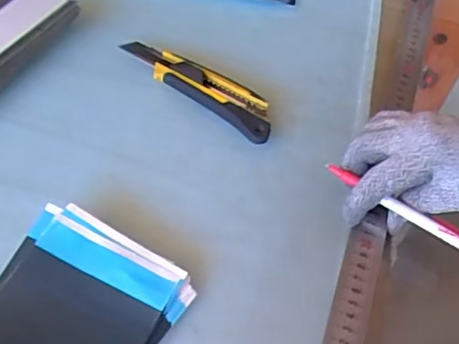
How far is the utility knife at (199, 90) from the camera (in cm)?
52.6
